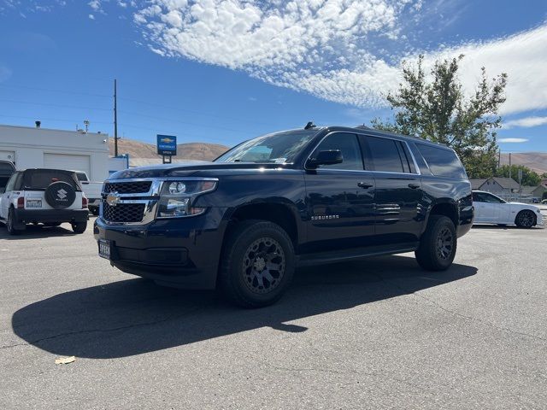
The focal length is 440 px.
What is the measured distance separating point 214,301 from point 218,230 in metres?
1.10

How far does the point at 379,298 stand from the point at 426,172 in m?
2.50

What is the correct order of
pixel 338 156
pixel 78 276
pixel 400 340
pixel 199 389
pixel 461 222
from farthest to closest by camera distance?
pixel 461 222
pixel 78 276
pixel 338 156
pixel 400 340
pixel 199 389

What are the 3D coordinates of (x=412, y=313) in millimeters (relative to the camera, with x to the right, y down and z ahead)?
(1476, 1149, 4691)

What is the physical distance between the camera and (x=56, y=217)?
1134cm

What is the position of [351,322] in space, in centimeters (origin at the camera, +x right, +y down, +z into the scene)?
(76, 115, 432)

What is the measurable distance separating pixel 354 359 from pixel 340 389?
0.53 meters

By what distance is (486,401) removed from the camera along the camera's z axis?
2.79 meters

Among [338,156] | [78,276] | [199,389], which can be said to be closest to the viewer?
[199,389]

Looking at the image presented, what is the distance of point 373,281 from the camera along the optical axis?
620 centimetres

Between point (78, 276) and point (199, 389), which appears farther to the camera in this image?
point (78, 276)

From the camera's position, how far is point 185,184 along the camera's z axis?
4.23m

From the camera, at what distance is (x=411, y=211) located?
6324 mm

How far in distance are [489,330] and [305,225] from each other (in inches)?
82.0

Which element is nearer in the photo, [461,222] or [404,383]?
[404,383]

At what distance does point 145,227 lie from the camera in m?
4.19

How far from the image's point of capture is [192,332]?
3914mm

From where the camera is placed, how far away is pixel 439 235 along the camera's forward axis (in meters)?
6.82

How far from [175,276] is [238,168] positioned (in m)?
1.27

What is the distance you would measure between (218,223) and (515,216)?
17550 mm

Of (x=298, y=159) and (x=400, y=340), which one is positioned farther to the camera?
(x=298, y=159)

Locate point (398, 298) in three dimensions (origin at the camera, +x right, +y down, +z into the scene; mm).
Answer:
(1500, 1122, 5289)

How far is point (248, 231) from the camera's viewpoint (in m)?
4.41
